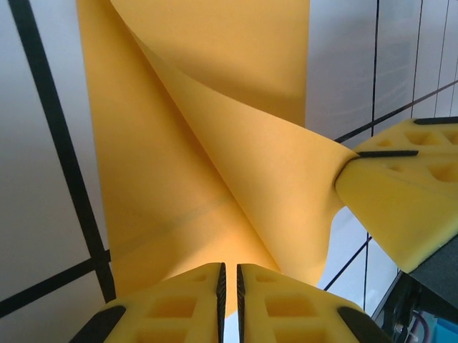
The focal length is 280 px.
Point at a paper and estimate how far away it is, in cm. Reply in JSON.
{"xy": [202, 57], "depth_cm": 9.4}
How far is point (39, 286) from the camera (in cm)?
7.0
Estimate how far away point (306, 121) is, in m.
0.144
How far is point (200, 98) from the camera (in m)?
0.076
